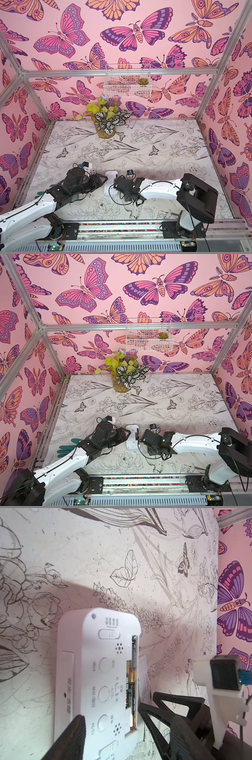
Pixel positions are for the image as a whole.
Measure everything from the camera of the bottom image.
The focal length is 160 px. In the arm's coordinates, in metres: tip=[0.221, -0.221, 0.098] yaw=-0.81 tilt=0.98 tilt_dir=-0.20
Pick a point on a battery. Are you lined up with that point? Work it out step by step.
Battery: at (131, 677)
Spot straight below the gripper: (90, 707)
Error right in the image ≈ 0.049 m
Error up in the image ≈ 0.013 m
Image right, in the arm's axes = (cos(yaw), sin(yaw)) = (cos(-0.81), sin(-0.81)) = (0.689, -0.724)
Image up, in the arm's axes = (-sin(yaw), cos(yaw)) = (0.724, 0.689)
Move = error right * image right + error up * image up = 0.049 * (0.689, -0.724) + 0.013 * (0.724, 0.689) = (0.043, -0.027) m
Target = tip + move = (0.221, -0.221) + (0.043, -0.027) = (0.264, -0.248) m
Distance to move = sqrt(0.043^2 + (-0.027)^2) = 0.051 m
Lined up (within 0.02 m)? 0.051 >= 0.02, so no
